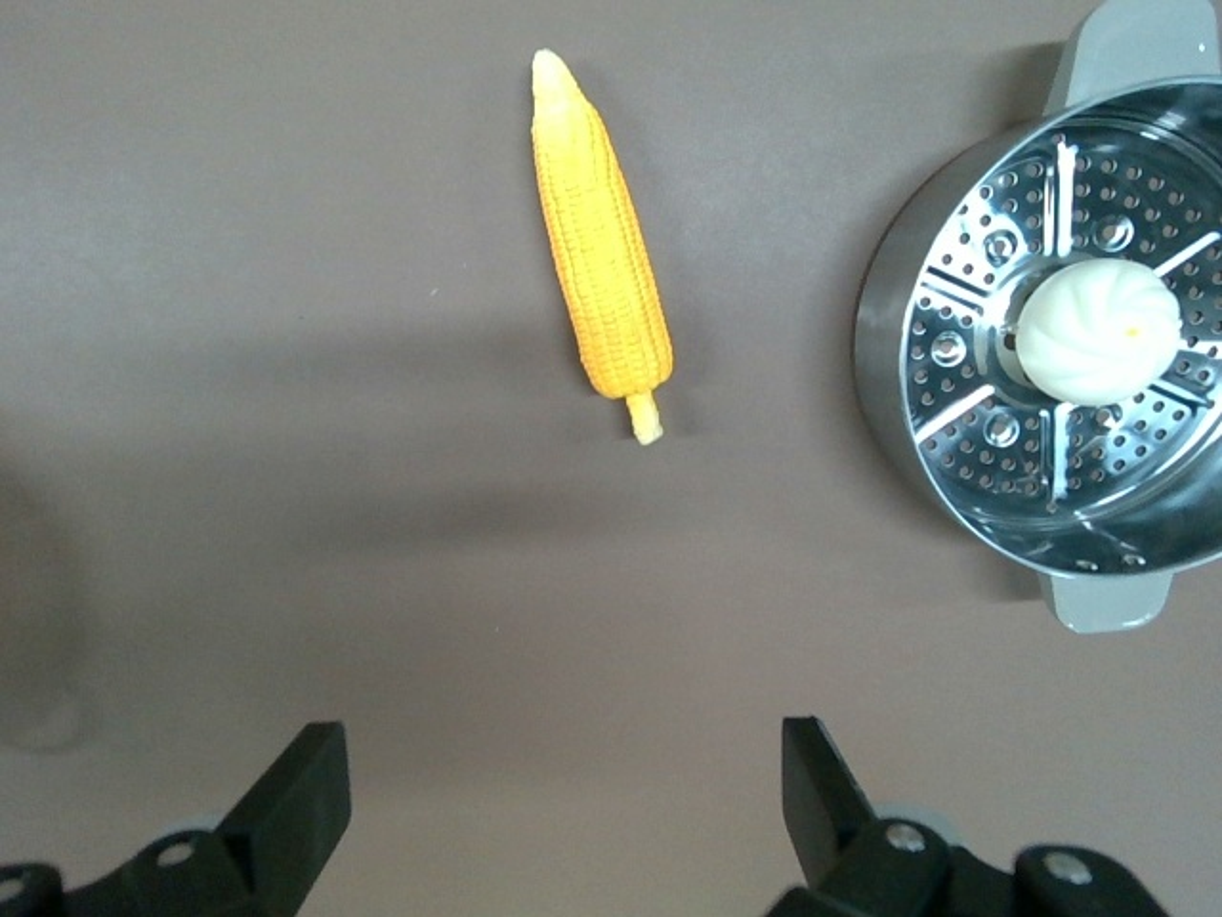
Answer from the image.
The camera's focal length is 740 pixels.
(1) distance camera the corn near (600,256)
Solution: Its depth is about 14.8 in.
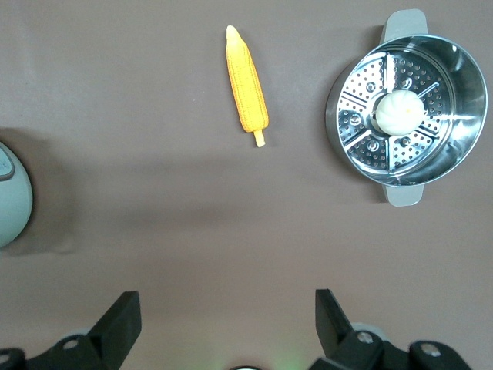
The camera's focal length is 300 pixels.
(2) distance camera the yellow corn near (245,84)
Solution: Its depth is about 19.6 in.
